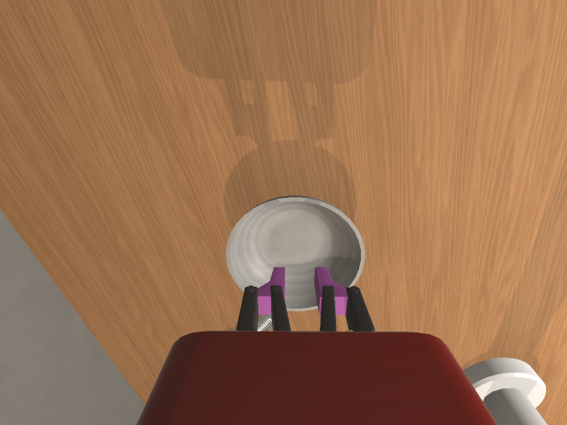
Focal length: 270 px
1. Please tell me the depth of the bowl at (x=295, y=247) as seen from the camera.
Depth: 9.5in.
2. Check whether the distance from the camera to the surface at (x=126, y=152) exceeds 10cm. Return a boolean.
True
